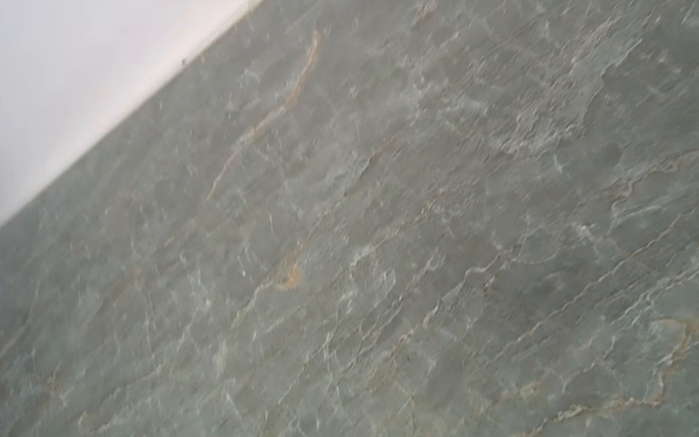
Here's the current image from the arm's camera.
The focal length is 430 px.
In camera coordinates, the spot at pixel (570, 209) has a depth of 23.7 cm.
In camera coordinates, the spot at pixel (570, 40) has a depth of 27.6 cm.
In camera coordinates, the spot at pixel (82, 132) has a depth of 53.6 cm.
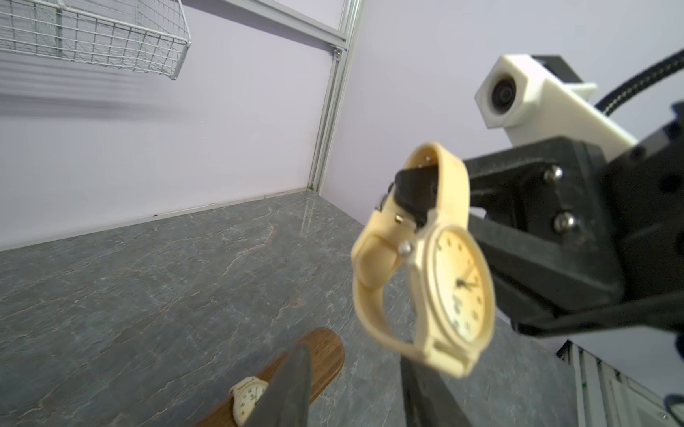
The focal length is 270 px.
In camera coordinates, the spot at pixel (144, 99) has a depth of 45.7 cm.
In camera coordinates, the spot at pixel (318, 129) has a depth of 79.1 cm.
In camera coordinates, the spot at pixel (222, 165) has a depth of 60.9 cm.
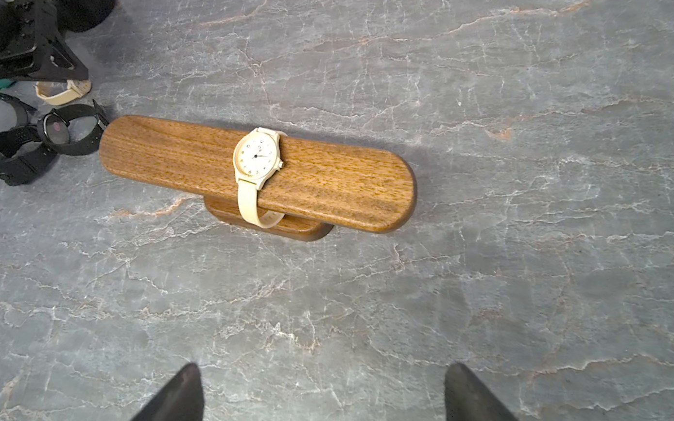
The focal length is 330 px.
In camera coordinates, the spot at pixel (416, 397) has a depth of 22.8 cm.
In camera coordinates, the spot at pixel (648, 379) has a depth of 21.5 cm.
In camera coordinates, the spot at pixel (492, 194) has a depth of 27.5 cm.
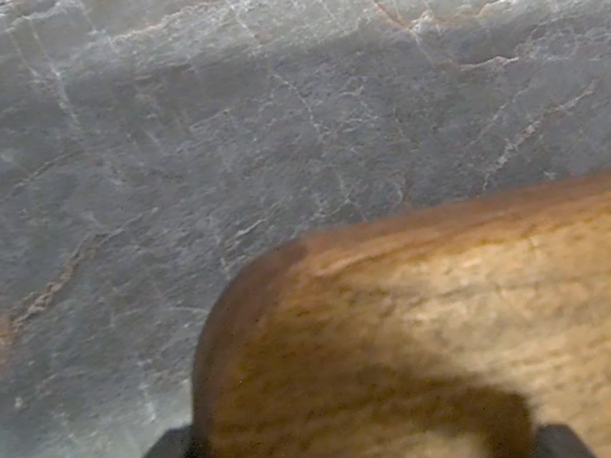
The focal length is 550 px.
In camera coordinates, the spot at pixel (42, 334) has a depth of 16.5 cm.
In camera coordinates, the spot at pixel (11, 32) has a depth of 16.7 cm.
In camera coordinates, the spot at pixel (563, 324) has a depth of 9.9 cm.
